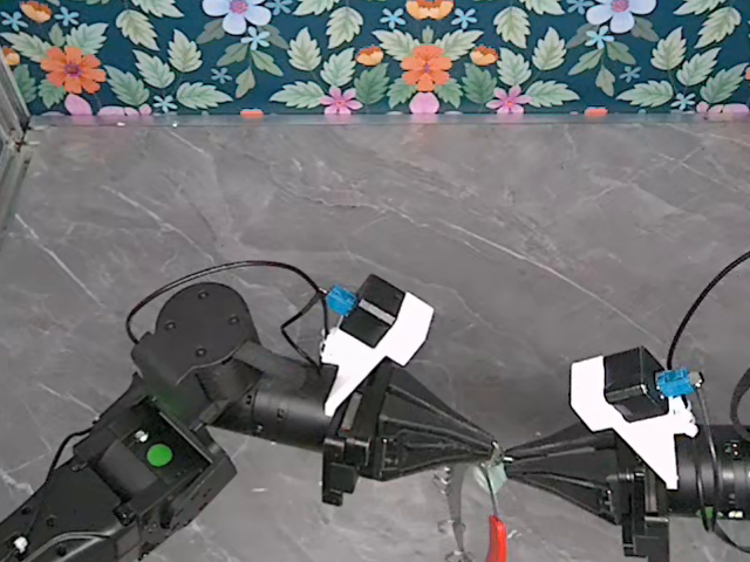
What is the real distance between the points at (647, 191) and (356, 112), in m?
0.425
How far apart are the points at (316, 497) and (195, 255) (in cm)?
34.8
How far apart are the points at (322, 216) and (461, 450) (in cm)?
59.7
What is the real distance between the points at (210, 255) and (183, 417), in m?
0.576
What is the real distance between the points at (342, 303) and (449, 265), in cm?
57.4
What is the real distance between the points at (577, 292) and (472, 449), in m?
0.533
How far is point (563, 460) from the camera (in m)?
0.540
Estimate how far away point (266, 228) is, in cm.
111.7
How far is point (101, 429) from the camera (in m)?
0.551
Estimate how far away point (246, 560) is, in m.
0.858
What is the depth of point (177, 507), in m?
0.532
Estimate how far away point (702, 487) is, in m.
0.512
